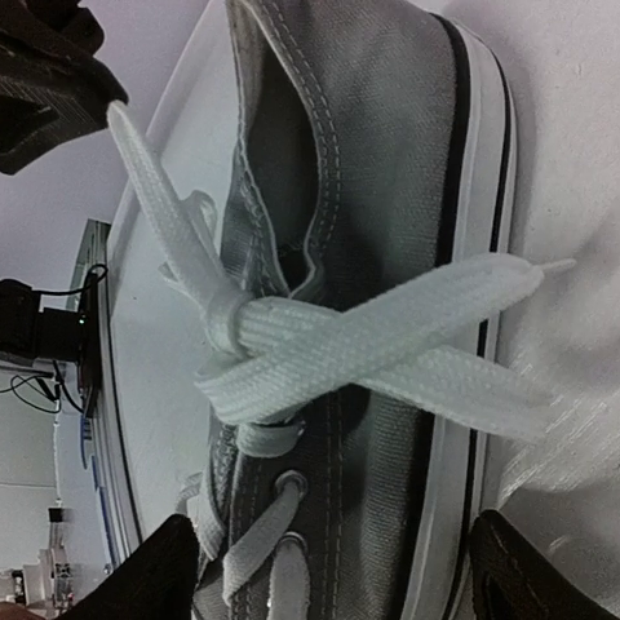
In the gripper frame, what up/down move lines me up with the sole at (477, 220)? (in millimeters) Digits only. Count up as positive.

63

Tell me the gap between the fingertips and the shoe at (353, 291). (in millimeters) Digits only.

56

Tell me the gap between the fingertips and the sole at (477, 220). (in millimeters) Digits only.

79

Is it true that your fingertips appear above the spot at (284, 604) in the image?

yes

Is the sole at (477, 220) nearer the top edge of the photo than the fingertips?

yes

